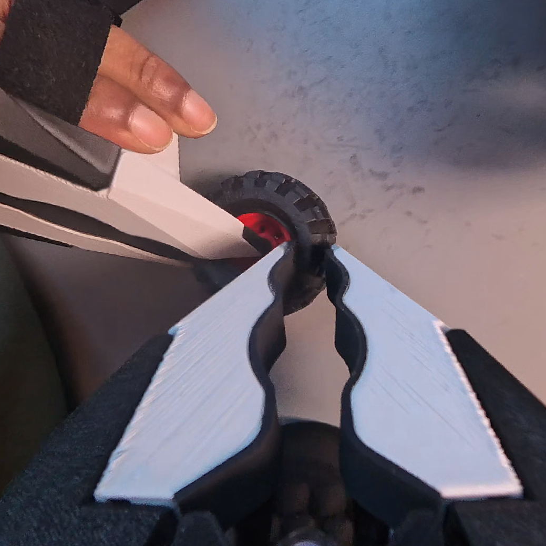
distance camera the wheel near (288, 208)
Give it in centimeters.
Roughly 15.0cm.
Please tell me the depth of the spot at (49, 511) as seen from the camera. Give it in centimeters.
Roughly 6.3cm.
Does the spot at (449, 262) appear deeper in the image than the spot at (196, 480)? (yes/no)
Yes.
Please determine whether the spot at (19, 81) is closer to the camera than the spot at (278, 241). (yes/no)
Yes.
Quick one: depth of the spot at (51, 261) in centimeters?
Roughly 23.3cm.
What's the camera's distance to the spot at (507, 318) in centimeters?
Roughly 15.2cm.
